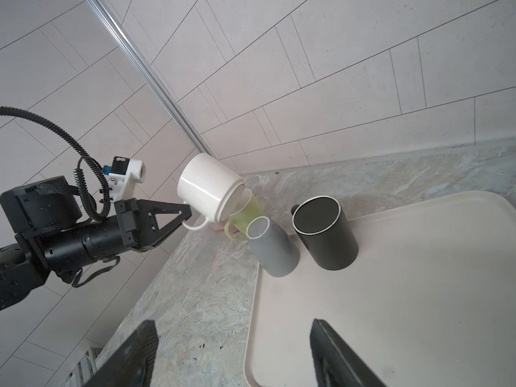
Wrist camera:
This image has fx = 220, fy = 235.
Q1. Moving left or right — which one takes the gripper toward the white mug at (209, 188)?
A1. left

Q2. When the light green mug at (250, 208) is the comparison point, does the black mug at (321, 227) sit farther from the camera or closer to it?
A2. closer

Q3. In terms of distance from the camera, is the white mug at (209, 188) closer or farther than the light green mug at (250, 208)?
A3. closer

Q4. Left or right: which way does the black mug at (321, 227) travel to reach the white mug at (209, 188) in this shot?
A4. left

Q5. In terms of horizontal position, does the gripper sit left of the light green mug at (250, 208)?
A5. yes

